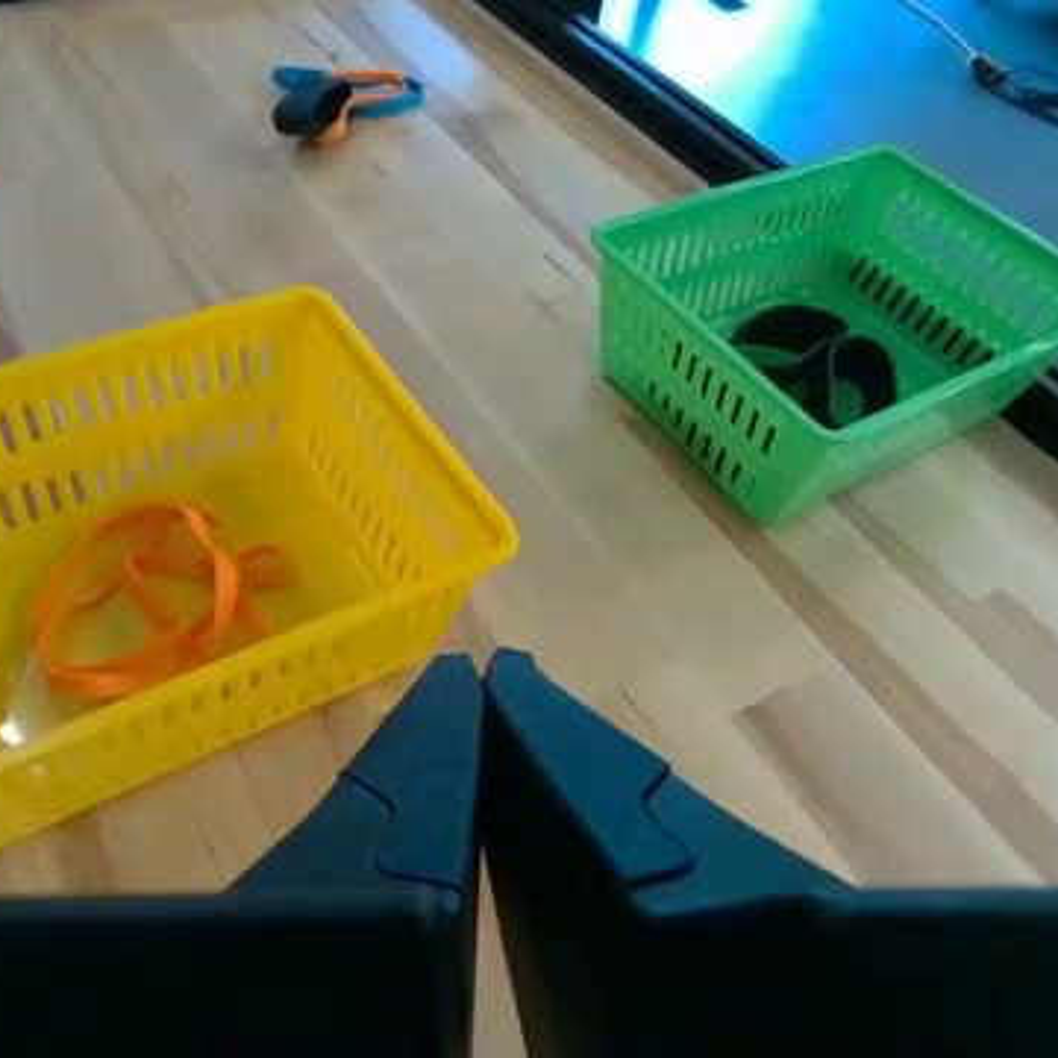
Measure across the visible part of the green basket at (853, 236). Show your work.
Actual size ≈ 15.0 cm
Opposite edges: (636, 401), (1004, 217)
Size in the image = sqrt((1004 - 636)^2 + (401 - 217)^2) = 411 px
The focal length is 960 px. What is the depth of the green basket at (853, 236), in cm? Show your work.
Distance = focal length * actual size / size in the image = 960 * 15.0 / 411 = 35.0 cm
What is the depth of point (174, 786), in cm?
24.1
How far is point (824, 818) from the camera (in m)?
0.251
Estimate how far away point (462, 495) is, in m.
0.237
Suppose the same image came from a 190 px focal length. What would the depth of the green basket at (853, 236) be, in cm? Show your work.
Distance = focal length * actual size / size in the image = 190 * 15.0 / 411 = 6.9 cm
